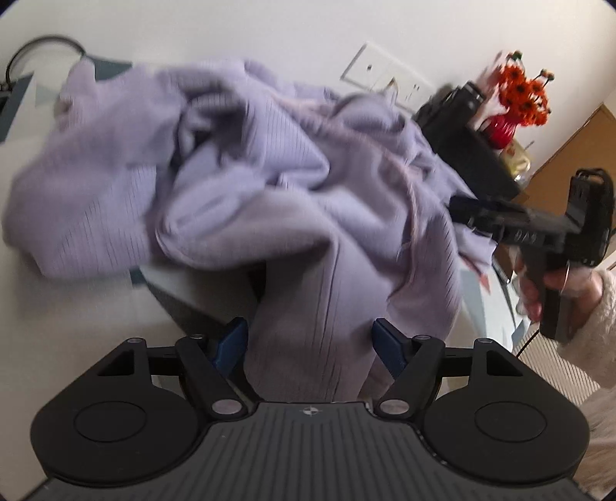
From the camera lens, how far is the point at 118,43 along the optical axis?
256 mm

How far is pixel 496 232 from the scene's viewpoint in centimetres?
20.4

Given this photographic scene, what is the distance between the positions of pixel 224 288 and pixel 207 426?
15.2 cm

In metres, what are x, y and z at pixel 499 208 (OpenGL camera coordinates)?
(0.166, 0.041, -0.212)

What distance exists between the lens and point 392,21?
40.3 centimetres

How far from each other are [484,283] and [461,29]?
0.578 meters

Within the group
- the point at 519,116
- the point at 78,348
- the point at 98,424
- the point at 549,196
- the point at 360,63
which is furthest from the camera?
the point at 549,196

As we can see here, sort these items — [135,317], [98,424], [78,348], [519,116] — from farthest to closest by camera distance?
1. [519,116]
2. [135,317]
3. [78,348]
4. [98,424]

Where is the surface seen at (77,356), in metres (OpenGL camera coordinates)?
(-0.133, -0.058, -0.122)

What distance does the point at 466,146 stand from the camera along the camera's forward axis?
717mm

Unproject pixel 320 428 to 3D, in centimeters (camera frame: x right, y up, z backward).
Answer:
(0.3, -3.6, -5.4)

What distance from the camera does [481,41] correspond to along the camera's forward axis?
0.495 meters

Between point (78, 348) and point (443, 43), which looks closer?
point (78, 348)

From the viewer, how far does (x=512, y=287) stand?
21.54 inches

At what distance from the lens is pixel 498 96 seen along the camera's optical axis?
72.2cm

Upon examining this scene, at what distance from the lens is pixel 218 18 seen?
0.985 ft

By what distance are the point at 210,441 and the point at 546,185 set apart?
261.3cm

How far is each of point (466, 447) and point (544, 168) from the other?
2.621m

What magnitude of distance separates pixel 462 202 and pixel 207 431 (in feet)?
0.836

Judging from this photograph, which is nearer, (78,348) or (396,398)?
(396,398)

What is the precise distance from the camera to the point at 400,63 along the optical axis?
0.505m

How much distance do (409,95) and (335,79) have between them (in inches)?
8.93

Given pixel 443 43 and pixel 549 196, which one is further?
pixel 549 196
